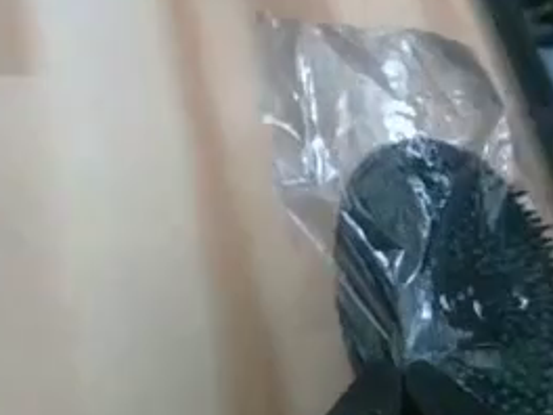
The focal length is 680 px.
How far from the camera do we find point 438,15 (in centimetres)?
22.5

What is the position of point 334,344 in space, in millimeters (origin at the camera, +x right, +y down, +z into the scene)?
(14, 33, 161)

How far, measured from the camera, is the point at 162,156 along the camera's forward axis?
17.4 cm

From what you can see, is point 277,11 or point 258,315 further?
point 277,11

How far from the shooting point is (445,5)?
22.7 centimetres

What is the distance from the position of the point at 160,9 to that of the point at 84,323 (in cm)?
9.3

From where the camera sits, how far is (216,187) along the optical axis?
17.3 centimetres

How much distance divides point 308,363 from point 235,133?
0.064 metres

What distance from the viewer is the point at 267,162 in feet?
0.595

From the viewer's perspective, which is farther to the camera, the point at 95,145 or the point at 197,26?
the point at 197,26

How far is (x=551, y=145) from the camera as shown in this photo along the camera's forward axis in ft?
0.670

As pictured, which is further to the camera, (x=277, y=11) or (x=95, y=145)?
(x=277, y=11)

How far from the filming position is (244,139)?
7.19 inches

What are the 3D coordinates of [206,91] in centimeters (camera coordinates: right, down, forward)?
(-1.8, -3.0, 18.7)

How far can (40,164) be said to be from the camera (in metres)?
0.164

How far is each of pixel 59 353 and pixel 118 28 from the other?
0.294 ft
